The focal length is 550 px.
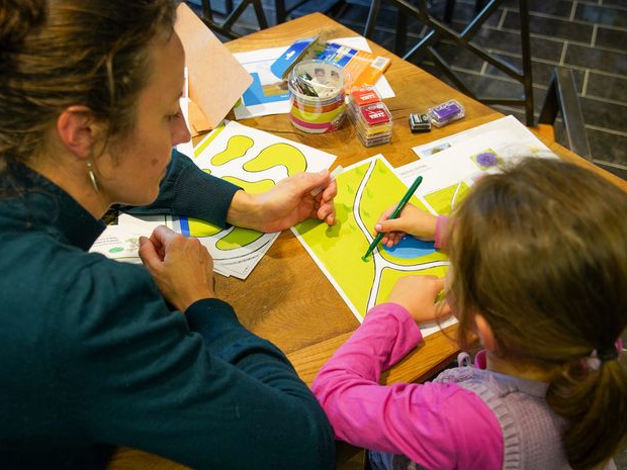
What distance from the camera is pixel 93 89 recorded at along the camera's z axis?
65 centimetres

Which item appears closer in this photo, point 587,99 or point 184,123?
point 184,123

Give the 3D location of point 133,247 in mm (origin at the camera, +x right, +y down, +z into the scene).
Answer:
(-339, 23, 1038)

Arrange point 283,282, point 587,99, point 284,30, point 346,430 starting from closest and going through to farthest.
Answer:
point 346,430 → point 283,282 → point 284,30 → point 587,99

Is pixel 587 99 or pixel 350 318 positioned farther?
pixel 587 99

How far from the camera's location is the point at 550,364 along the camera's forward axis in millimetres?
734

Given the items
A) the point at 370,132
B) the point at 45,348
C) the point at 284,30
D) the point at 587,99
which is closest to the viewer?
the point at 45,348

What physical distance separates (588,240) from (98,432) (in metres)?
0.62

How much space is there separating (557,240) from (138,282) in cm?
50

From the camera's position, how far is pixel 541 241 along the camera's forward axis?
0.65m

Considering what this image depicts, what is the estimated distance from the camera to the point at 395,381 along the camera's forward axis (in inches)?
34.7

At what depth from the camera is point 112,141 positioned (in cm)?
73

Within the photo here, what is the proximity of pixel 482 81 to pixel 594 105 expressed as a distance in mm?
547

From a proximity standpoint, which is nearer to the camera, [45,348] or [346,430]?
[45,348]

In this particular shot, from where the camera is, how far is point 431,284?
95 centimetres

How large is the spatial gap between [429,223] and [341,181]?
0.23 meters

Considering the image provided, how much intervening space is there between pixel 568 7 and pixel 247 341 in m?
3.26

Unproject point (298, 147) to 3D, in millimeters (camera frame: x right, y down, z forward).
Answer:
(-33, -197, 1233)

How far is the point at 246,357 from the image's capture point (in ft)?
2.70

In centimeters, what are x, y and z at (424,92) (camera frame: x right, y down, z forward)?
(27, -35, 136)

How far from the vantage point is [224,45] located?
132 cm

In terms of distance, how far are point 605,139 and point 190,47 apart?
6.89ft

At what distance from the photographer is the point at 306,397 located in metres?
0.80
